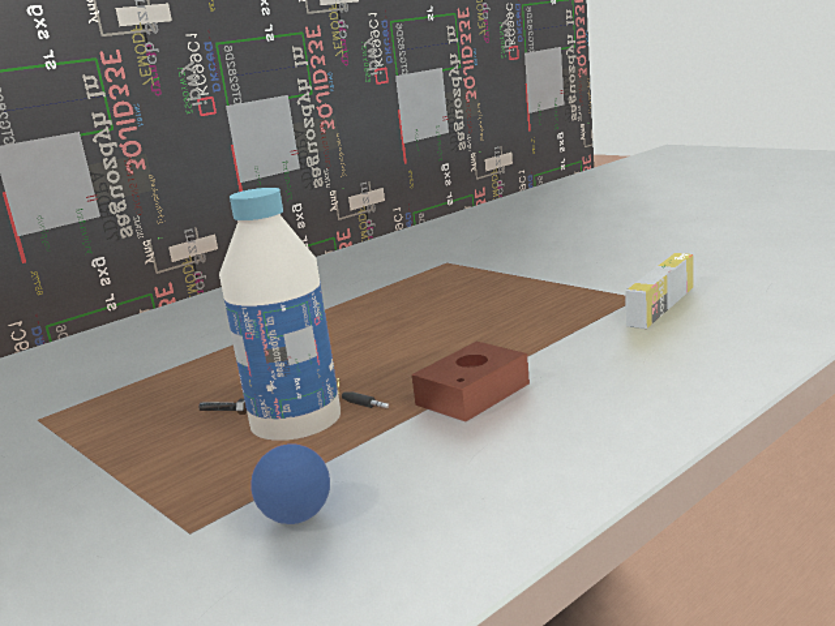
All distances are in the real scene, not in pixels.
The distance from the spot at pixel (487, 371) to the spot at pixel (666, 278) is 20 cm.
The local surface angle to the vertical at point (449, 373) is 90 degrees.
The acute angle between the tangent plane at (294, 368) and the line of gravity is 0 degrees.
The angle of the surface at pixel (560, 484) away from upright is 90 degrees.
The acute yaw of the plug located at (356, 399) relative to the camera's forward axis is 49 degrees.
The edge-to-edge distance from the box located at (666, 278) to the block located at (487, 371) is 12 cm.
